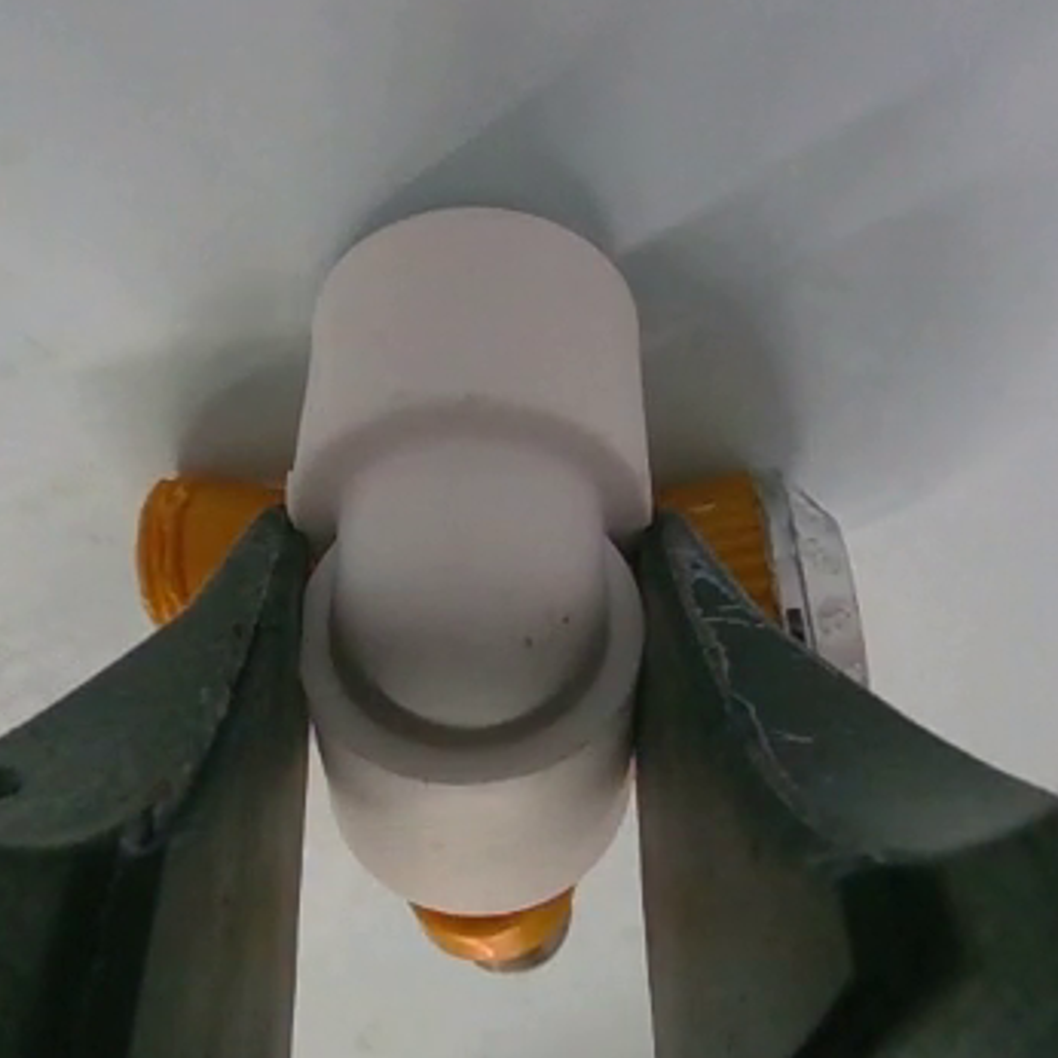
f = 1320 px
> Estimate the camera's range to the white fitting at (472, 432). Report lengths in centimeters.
Roughly 12.4 cm.
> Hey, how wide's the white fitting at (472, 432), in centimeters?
Roughly 2.8 cm.
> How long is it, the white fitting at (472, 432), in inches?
Looks like 2.8 in.
